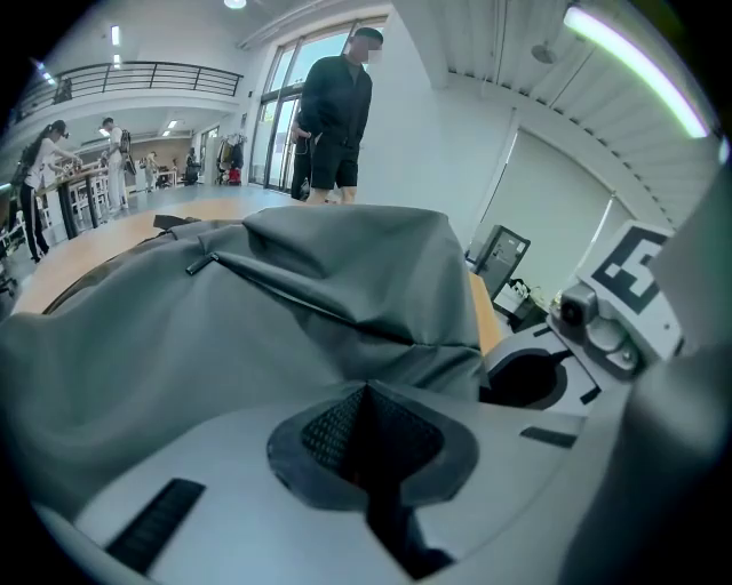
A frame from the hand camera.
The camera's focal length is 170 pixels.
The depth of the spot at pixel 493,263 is 1.64 metres.
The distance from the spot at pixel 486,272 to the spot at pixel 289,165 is 4.38 metres.
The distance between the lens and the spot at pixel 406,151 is 2.02 metres.
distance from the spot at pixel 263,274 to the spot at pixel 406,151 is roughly 2.85 metres
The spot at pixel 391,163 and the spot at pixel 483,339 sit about 2.79 metres from each other.
